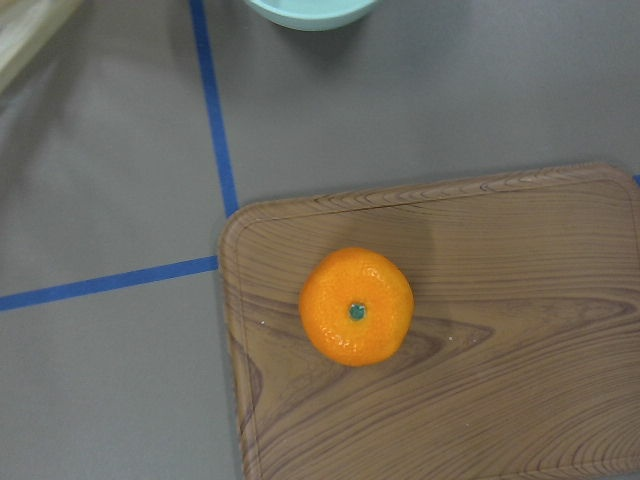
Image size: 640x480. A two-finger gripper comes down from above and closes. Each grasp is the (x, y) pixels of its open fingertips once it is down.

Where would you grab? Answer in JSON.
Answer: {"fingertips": [[309, 359], [399, 250]]}

